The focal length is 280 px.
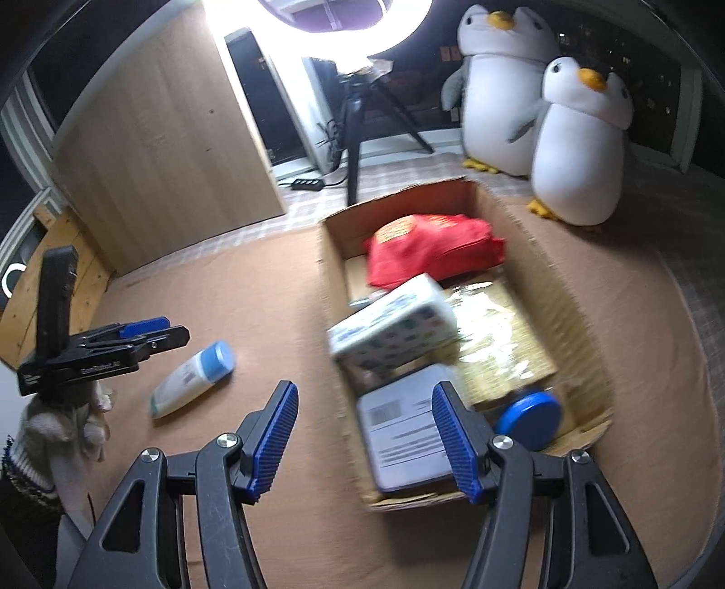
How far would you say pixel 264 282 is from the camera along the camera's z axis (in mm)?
339

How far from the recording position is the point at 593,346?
140 millimetres

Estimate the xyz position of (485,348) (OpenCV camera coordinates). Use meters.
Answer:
(0.085, 0.023, 0.181)

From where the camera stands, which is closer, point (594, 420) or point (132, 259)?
point (594, 420)

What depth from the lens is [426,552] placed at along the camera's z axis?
0.148m

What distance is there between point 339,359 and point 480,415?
0.108 meters

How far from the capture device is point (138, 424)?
27.6 centimetres

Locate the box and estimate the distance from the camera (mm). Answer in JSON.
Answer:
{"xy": [562, 290], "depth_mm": 168}

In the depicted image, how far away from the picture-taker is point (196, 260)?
1.398ft

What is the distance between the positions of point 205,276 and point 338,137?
30.0cm

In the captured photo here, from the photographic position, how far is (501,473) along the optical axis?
0.062 metres

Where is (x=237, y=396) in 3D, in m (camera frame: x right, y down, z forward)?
(-0.131, 0.085, 0.262)

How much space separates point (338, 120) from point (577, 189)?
34.0 cm

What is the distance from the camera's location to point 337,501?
0.187 metres

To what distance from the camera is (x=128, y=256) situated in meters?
0.494

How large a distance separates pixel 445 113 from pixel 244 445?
0.540 m

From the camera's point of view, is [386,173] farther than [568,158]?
Yes

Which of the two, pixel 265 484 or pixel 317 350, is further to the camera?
pixel 317 350
